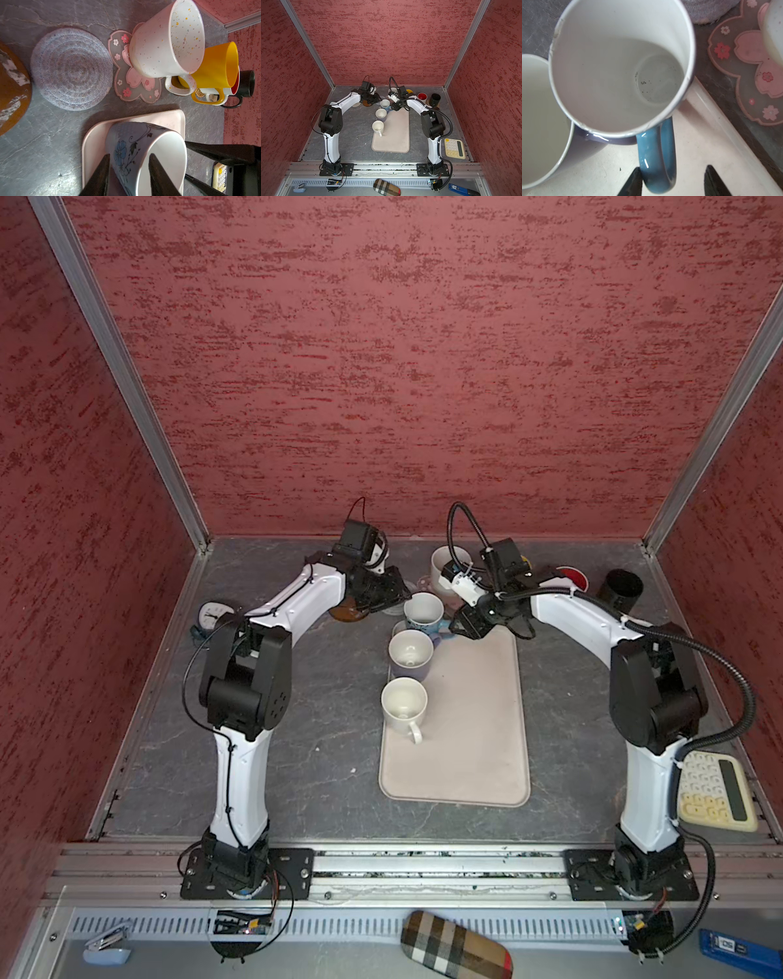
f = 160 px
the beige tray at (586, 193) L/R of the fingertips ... left
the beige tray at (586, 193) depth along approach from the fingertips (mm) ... 50
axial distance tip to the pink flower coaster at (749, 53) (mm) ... 109
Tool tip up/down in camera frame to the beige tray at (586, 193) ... down
